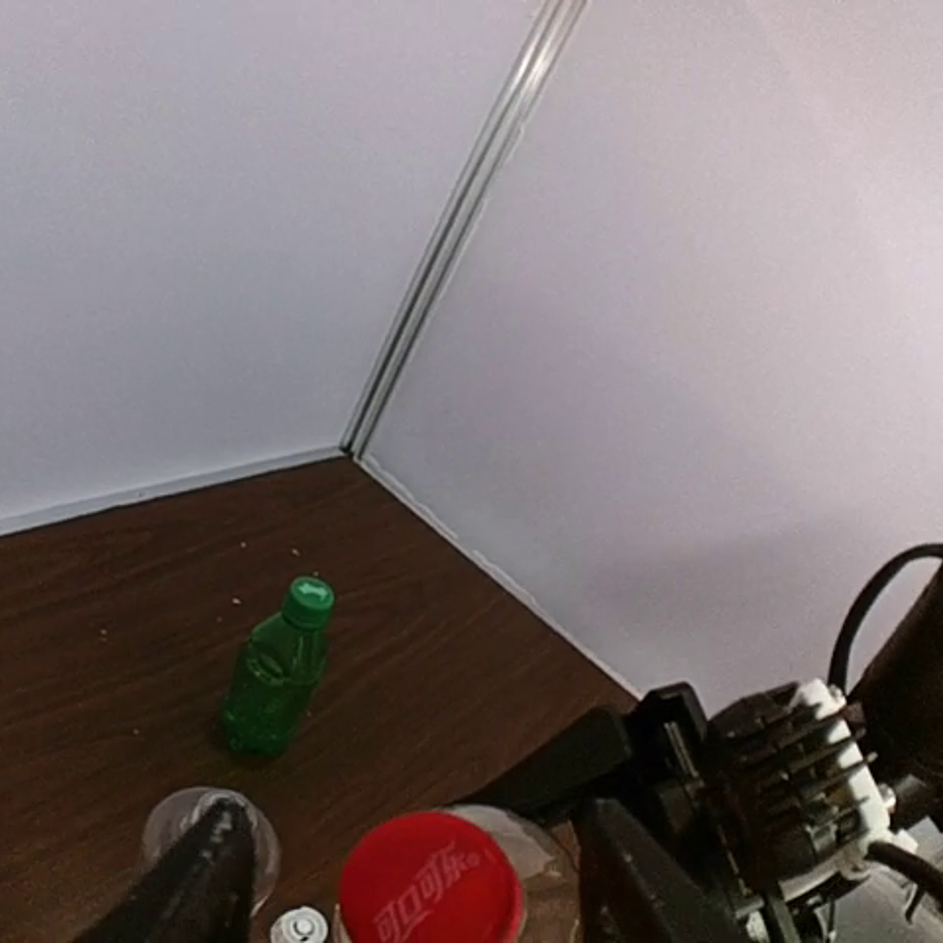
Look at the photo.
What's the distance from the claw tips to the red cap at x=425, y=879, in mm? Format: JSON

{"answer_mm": 9}

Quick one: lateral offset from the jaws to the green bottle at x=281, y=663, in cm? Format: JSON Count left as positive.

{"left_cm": 8.9}

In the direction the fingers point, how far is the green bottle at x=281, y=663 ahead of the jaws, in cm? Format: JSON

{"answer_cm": 27.5}

